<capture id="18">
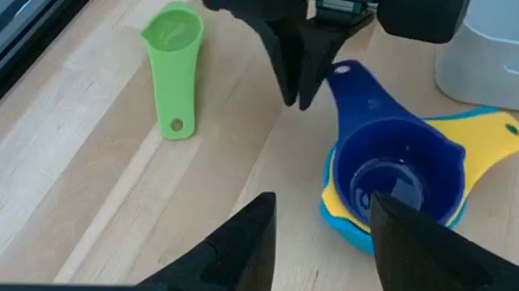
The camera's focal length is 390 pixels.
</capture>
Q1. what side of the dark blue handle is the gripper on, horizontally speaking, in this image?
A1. Left

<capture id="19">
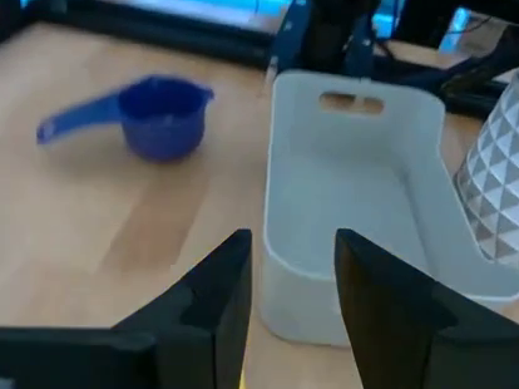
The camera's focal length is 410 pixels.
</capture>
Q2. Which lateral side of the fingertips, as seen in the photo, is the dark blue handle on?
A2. Left

